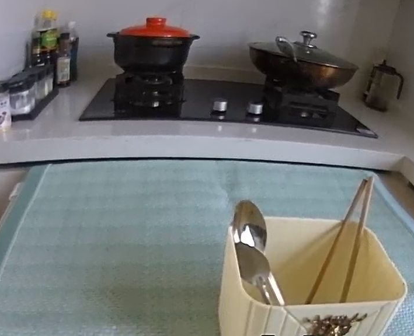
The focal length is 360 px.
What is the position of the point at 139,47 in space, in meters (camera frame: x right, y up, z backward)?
(-0.183, 0.316, -0.893)

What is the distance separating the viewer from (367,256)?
355mm

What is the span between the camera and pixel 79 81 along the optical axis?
1.157 meters

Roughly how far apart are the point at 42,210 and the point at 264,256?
42.1 centimetres

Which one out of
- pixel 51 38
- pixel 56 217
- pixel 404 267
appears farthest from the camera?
pixel 51 38

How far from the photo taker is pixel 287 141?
0.786m

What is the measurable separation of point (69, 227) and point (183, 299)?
0.780 ft

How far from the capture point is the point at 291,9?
3.931 feet

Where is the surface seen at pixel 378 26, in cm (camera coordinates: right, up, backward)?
(61.8, 59.4, -122.9)

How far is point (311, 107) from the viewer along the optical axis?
992mm

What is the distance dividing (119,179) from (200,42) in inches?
28.68

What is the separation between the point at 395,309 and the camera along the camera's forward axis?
0.277m

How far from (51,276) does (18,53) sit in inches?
31.20

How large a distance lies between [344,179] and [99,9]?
0.973m

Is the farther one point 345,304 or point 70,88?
point 70,88

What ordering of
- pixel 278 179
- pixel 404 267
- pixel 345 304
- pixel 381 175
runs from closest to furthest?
pixel 345 304, pixel 404 267, pixel 278 179, pixel 381 175

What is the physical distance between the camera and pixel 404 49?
1.157 metres

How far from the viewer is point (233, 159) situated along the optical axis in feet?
2.564

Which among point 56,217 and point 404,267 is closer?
point 404,267

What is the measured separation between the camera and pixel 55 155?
728 millimetres

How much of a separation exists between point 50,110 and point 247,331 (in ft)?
2.641

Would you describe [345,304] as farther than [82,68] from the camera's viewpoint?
No

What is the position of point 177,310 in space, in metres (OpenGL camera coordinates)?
(-0.039, -0.168, -0.409)
